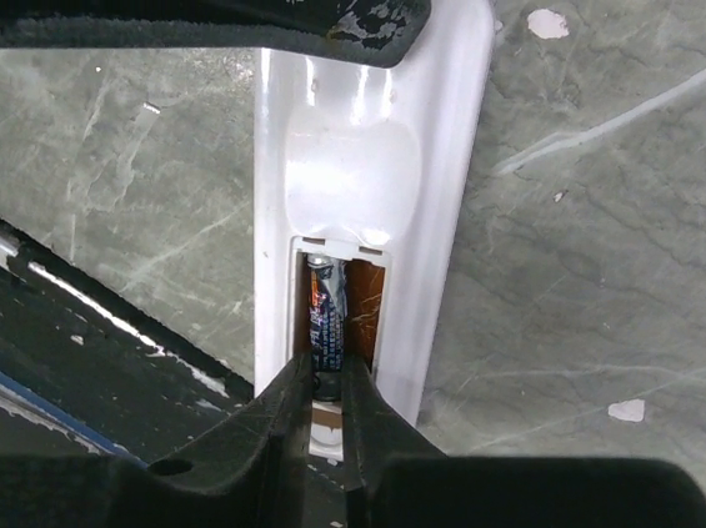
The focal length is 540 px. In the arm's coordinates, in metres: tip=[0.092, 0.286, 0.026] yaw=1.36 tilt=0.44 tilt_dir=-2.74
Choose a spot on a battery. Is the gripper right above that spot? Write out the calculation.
Battery: at (328, 305)
Spot straight below the gripper: (343, 332)
Offset right in the picture: about 0.000 m
Offset up in the picture: about 0.018 m
Picture right, in the arm's axes = (cos(yaw), sin(yaw)) = (cos(1.36), sin(1.36)) = (0.209, 0.978)
Picture up, in the arm's axes = (-sin(yaw), cos(yaw)) = (-0.978, 0.209)
Move = offset right * picture right + offset up * picture up = 0.000 * (0.209, 0.978) + 0.018 * (-0.978, 0.209) = (-0.018, 0.004) m
Goal = tip + move = (0.092, 0.286) + (-0.018, 0.004) = (0.074, 0.290) m
Length of the move = sqrt((-0.018)^2 + 0.004^2) = 0.018 m
Lined up (within 0.02 m)? 0.018 < 0.02, so yes
